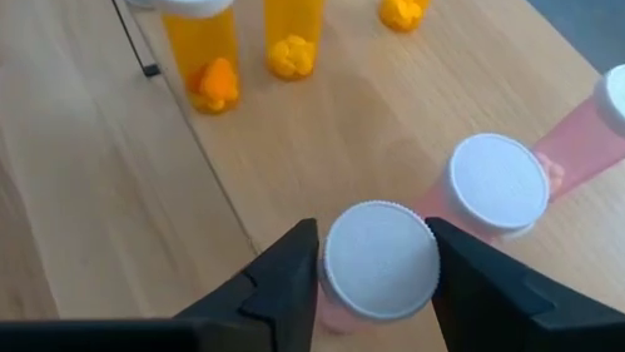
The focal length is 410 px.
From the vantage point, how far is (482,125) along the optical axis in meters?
0.179

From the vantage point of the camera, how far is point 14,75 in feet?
1.114

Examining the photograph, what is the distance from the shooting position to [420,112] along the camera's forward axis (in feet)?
0.589

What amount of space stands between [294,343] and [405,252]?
0.104ft

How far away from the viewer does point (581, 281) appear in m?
0.155

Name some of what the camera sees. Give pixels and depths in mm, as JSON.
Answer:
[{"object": "pink medicine bottle", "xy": [376, 267], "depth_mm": 89}, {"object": "shelf", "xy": [343, 127], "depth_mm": 173}]

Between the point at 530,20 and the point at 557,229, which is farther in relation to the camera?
the point at 530,20

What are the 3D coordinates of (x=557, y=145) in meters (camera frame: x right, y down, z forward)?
(0.088, -0.011, 0.139)

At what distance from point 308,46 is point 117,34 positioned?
0.903 ft

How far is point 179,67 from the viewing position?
0.151 meters

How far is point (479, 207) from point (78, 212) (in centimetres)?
29.1

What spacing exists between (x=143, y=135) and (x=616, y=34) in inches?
82.32

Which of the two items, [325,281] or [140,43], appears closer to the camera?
[325,281]

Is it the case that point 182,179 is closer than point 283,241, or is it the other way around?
point 283,241

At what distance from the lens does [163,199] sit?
0.307 metres

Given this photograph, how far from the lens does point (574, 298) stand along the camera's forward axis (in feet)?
0.203

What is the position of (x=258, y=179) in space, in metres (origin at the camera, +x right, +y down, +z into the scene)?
(-0.021, 0.001, 0.161)

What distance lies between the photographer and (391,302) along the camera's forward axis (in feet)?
0.283
